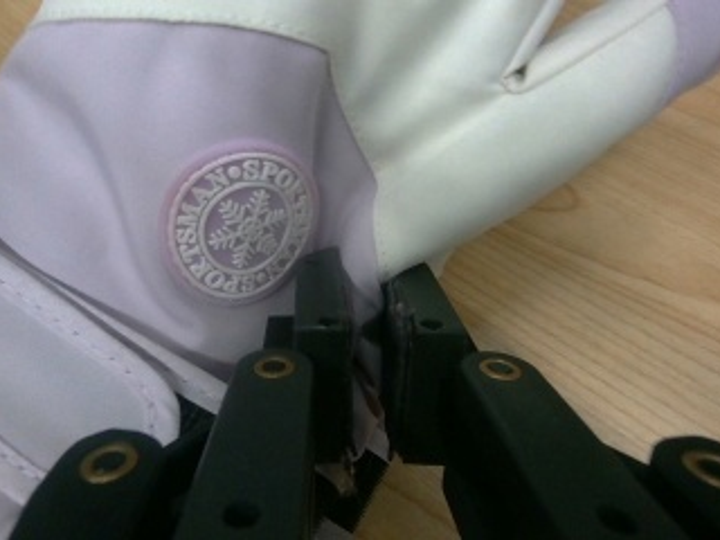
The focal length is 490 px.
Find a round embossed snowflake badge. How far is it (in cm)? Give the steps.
Location: (241, 214)
Edges: (191, 285), (287, 160)
Size in the image = sqrt((287 - 191)**2 + (285 - 160)**2) = 158 px
Actual size ~ 2.8 cm
Distance from the camera = focal length * actual size / size in the image = 490 * 2.8 / 158 = 8.7 cm
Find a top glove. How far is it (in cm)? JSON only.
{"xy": [217, 138], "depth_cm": 8.1}
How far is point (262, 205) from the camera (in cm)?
8.6
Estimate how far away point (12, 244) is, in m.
0.082
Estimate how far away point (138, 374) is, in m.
0.075
